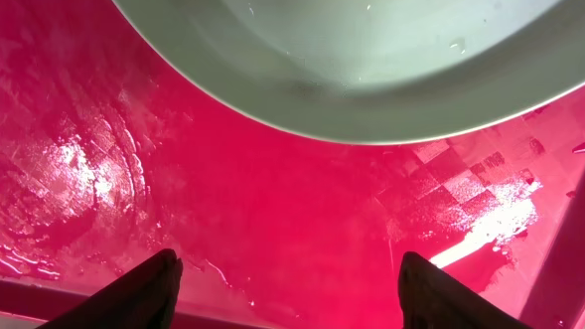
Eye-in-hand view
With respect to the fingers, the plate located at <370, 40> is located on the right.
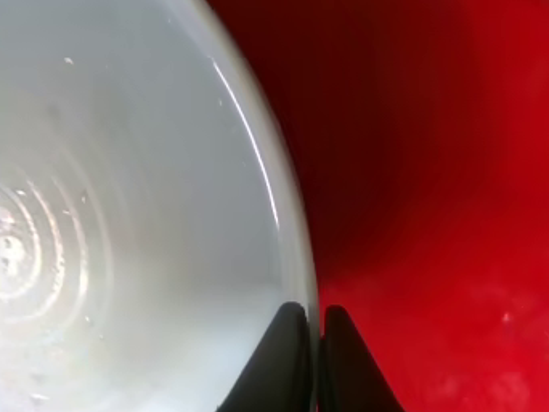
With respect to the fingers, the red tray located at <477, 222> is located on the right.
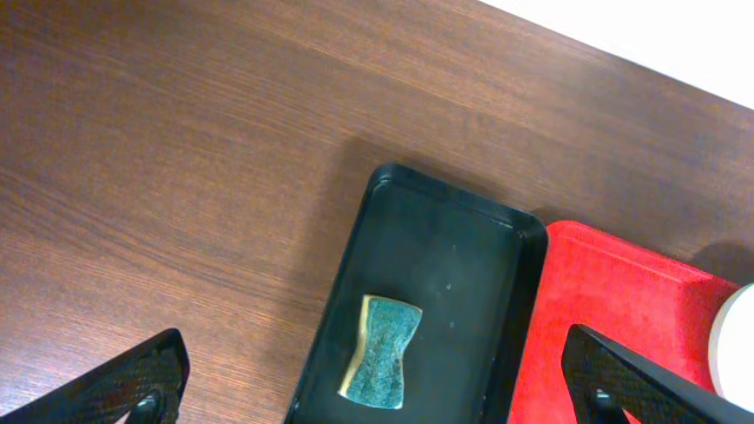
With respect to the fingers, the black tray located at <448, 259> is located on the right.
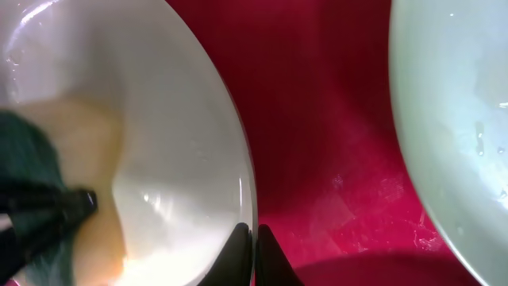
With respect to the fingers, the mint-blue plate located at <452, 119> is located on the right.
